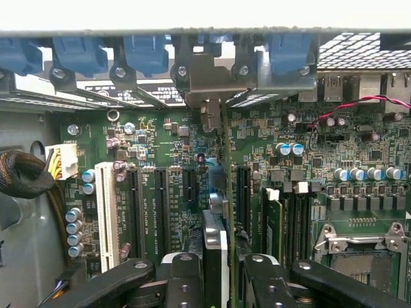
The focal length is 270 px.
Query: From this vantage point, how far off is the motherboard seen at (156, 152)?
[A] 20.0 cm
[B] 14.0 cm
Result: A
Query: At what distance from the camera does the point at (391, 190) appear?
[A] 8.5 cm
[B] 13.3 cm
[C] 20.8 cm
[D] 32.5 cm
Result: C
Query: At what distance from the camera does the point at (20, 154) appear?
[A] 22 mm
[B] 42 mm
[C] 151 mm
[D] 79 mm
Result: C
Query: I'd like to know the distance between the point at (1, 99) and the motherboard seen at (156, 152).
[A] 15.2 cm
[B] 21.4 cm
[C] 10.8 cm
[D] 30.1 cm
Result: C
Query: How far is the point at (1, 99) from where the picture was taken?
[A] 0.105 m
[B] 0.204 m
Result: A
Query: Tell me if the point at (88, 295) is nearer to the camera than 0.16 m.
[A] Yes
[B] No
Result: A
